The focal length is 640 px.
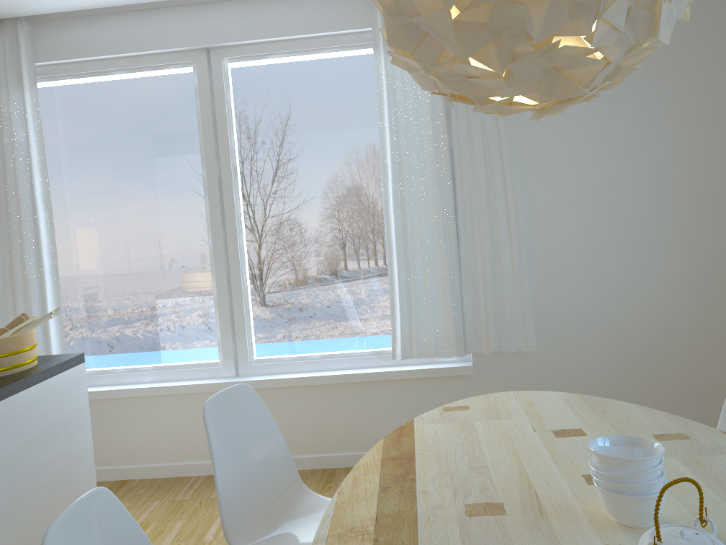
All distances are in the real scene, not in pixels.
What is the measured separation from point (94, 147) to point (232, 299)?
122cm

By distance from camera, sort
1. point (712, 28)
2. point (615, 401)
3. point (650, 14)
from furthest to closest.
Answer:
point (712, 28) → point (615, 401) → point (650, 14)

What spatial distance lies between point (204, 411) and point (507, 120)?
2291mm

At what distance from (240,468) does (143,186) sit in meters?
2.22

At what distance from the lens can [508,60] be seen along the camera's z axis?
108 cm

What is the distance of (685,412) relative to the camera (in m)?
3.56

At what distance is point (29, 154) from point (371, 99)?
6.48 feet

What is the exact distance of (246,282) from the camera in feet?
12.3

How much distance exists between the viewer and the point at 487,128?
3437 millimetres

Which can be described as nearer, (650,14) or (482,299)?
(650,14)

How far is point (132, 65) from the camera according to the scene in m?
3.66

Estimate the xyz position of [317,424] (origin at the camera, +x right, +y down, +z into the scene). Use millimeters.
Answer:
(-258, 866, 3714)

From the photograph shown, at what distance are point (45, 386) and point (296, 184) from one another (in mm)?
1776

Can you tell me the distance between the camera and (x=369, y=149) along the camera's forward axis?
3.64 meters

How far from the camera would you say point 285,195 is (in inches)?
146

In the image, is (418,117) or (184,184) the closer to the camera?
(418,117)

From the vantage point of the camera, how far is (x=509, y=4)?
1.00m

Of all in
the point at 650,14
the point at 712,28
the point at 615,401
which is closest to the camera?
the point at 650,14

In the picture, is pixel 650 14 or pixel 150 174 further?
pixel 150 174

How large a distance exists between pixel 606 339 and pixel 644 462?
2373mm

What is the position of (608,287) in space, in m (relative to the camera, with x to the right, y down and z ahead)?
(1.35, 0.08, 3.53)

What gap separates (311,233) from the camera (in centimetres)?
371

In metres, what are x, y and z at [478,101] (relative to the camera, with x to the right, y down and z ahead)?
(0.23, -0.33, 1.23)
